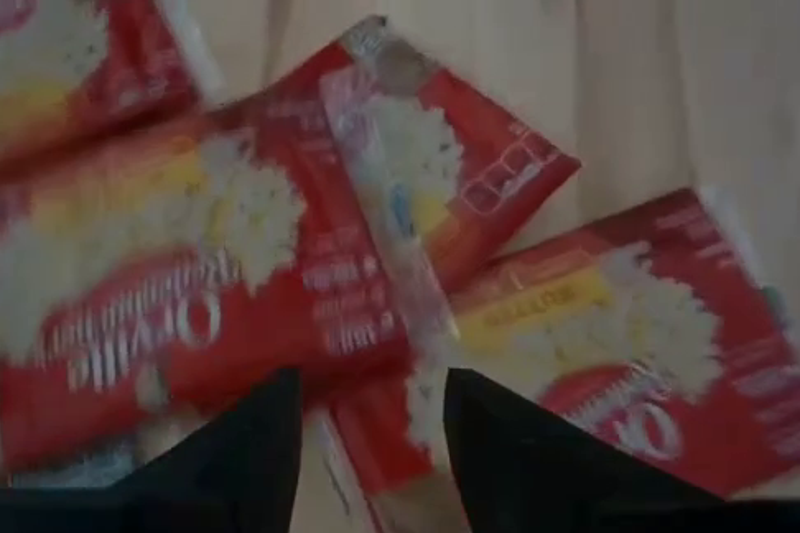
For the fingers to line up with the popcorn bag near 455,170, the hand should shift 3.4 cm right.
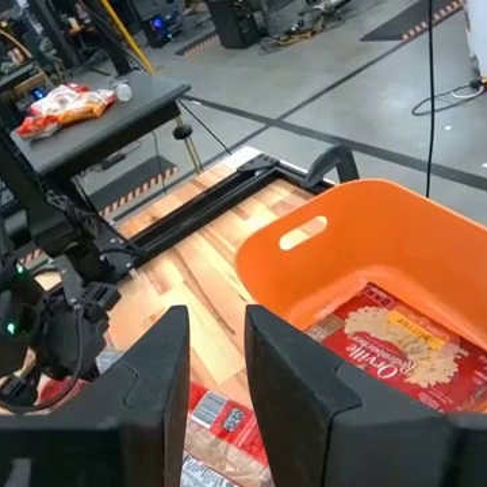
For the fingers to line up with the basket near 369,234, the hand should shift 20.4 cm right.
